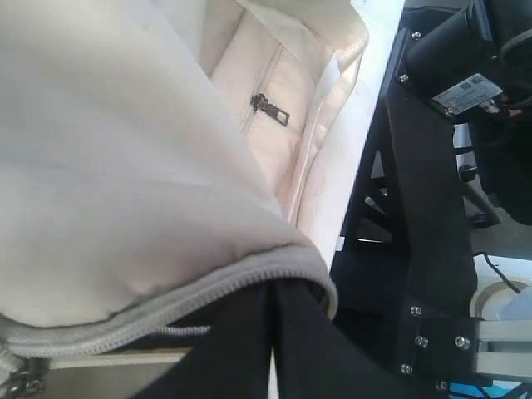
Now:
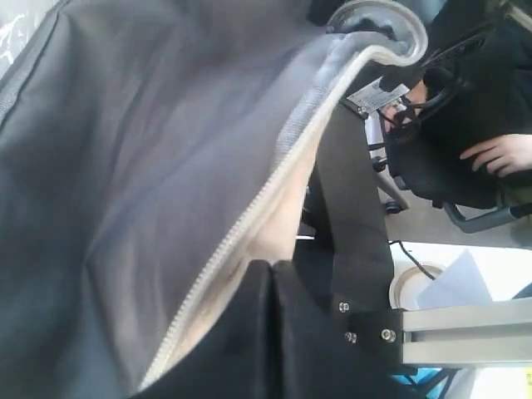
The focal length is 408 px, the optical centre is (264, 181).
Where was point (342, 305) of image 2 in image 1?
[413, 309]
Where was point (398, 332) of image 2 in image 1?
[473, 340]
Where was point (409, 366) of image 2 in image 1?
[483, 376]
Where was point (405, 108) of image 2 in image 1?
[497, 110]
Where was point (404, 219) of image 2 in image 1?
[493, 235]
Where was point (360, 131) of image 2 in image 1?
[445, 133]
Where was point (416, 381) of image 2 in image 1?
[491, 395]
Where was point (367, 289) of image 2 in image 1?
[444, 299]
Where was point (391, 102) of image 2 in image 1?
[482, 104]
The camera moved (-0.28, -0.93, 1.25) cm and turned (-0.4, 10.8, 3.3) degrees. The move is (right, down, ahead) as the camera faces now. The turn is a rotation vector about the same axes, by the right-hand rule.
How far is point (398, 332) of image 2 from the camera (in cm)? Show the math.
Match in image 1: (473, 340)
Lens distortion: small
With the camera's turn undone = (473, 340) rotated by (0.4, -10.8, -3.3) degrees = (391, 316)
Shift in y = 316 − 332 = -16 px
Pixels from centre = 316 − 181 = 135 px
Depth = (focal length × move down − pixels from centre × move ahead) ÷ shift = (408 × (-0.93) − 135 × 1.25) ÷ (-16) = (-379.44 − 168.75) ÷ (-16) = -548.19 ÷ (-16) = 34.3 cm
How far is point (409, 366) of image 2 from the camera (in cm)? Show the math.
Match in image 1: (483, 376)
Lens distortion: small
With the camera's turn undone = (483, 376) rotated by (0.4, -10.8, -3.3) degrees = (401, 348)
Shift in y = 348 − 366 = -18 px
Pixels from centre = 348 − 181 = 167 px
Depth = (focal length × move down − pixels from centre × move ahead) ÷ shift = (408 × (-0.93) − 167 × 1.25) ÷ (-18) = (-379.44 − 208.75) ÷ (-18) = -588.19 ÷ (-18) = 32.7 cm
